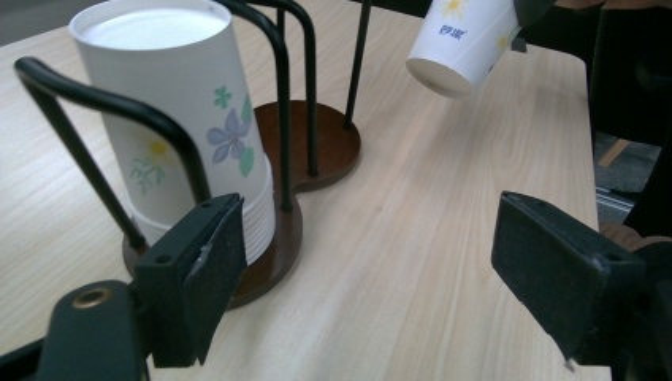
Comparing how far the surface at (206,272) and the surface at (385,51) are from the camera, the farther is the surface at (385,51).
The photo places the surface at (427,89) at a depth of 37.0 cm.
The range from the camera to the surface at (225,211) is 8.9 cm.
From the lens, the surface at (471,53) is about 21.6 cm away.
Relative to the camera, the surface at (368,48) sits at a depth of 43.3 cm.
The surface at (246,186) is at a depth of 16.0 cm.
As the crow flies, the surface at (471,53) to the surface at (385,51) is 23.1 cm.
